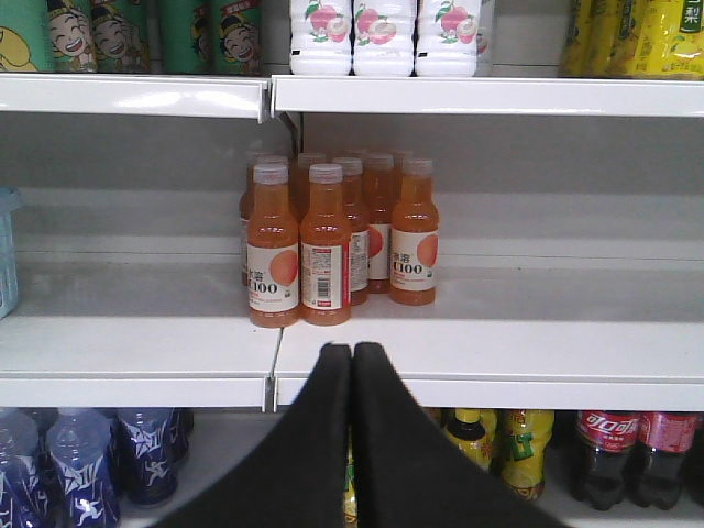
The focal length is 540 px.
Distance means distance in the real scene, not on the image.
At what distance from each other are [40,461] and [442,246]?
0.636 m

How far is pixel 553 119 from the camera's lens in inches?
32.47

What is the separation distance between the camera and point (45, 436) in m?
0.697

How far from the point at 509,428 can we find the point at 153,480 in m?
0.500

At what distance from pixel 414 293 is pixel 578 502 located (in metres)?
0.398

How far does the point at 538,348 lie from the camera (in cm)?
63.1

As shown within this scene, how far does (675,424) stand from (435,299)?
36.0 centimetres

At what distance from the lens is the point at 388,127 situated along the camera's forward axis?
834 mm

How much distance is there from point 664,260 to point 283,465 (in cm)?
96.6

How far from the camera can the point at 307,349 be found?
618mm

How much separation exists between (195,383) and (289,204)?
230 mm

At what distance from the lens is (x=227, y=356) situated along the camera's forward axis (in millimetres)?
598

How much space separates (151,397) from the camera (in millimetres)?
562

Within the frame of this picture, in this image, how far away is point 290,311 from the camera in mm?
668

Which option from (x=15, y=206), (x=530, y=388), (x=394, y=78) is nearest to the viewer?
(x=394, y=78)

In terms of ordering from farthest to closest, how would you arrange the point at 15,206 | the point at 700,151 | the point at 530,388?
the point at 700,151 → the point at 15,206 → the point at 530,388

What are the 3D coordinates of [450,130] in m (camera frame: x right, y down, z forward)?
(0.153, -0.180, 0.833)

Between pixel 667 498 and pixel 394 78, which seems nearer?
pixel 394 78

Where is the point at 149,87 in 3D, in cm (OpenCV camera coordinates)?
(-17.1, -13.7, 46.7)

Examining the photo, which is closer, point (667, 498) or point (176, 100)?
point (176, 100)

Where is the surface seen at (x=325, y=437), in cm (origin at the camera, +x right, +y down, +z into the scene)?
(-0.4, 2.8, 7.9)

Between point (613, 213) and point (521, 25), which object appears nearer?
point (521, 25)

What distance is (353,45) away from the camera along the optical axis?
22.24 inches
